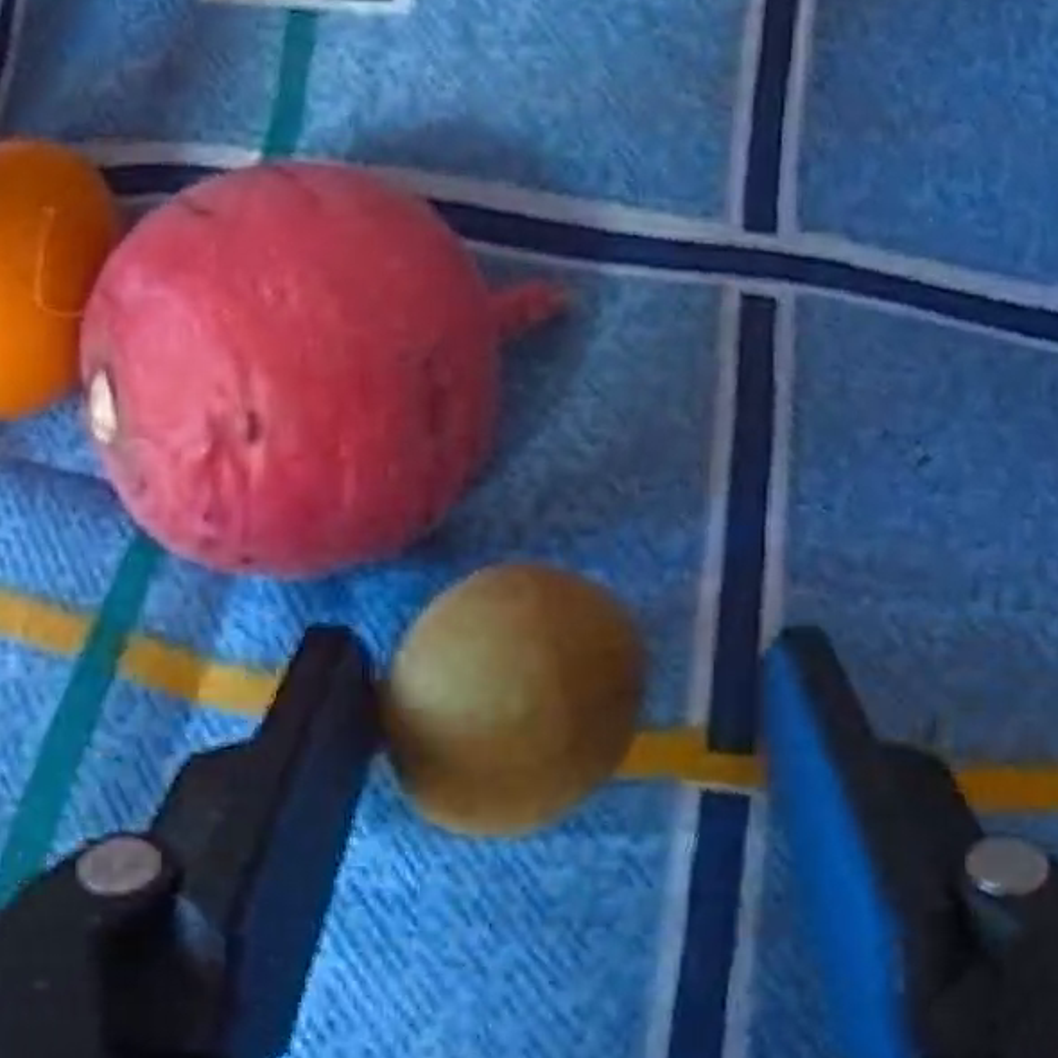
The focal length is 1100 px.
the small yellow-green round fruit at (517, 698) real width: 0.027 m.
the blue checked cloth at (953, 58) observed depth: 0.170 m.
